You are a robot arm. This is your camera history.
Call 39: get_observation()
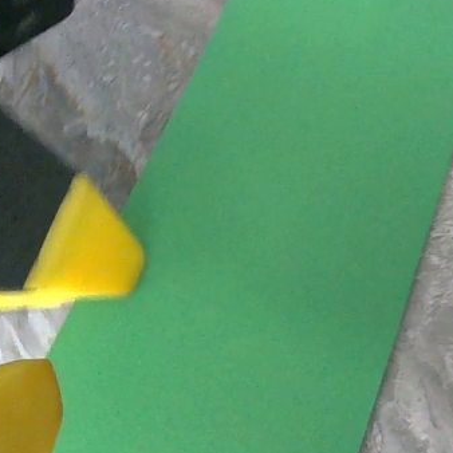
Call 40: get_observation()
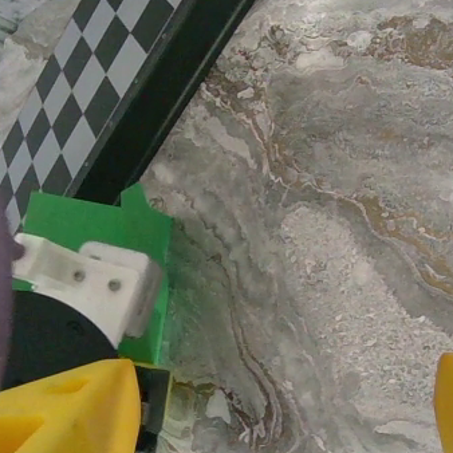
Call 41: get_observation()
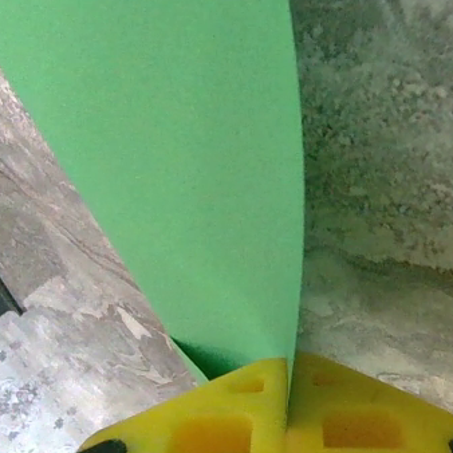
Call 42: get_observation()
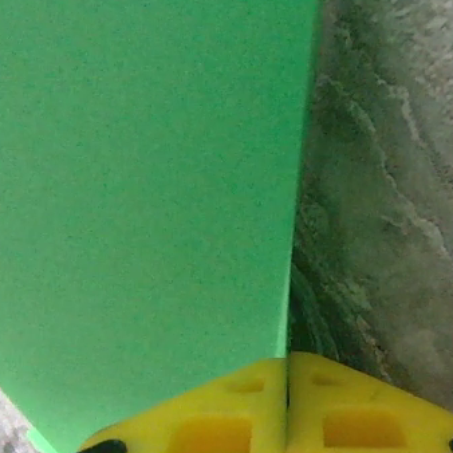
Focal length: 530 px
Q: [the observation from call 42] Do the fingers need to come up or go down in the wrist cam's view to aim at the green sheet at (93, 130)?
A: Up in the wrist-cam view.
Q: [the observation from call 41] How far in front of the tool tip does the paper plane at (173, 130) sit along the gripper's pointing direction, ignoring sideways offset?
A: Approximately 2.2 cm.
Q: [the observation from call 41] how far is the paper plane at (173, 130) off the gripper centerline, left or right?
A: Looks like 2.1 cm to the left.
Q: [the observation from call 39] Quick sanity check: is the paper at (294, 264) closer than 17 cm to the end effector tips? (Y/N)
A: Y.
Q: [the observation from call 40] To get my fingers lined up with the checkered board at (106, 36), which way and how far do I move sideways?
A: Roughly 14.7 cm to the left for the checkered board at (106, 36).
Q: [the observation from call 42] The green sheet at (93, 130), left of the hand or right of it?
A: Left, as far as I can tell.
